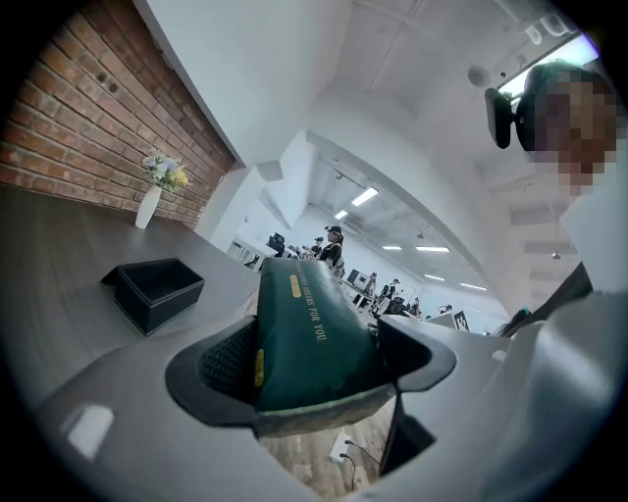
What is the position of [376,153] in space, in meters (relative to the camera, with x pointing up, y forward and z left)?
(0.993, 1.315, -0.634)

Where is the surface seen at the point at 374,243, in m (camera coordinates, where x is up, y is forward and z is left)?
(0.184, 5.015, -2.093)

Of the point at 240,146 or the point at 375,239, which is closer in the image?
the point at 240,146

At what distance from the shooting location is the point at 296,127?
111.2 cm

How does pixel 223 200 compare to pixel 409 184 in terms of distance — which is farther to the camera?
pixel 409 184

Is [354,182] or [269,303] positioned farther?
[354,182]

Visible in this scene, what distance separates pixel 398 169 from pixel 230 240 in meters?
1.950

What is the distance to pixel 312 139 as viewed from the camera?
136.2 cm

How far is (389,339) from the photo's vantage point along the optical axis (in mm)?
80

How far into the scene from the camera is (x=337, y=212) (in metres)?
4.942

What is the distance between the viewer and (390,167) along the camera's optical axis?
1.335 m

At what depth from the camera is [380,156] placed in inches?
51.97

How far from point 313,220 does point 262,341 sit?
4.938 m

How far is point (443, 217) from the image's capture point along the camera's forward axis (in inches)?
56.35

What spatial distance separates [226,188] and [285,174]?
63.0 centimetres

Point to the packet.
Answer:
(305, 334)

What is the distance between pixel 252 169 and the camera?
1.111m

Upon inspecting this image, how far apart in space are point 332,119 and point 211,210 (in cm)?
149.2
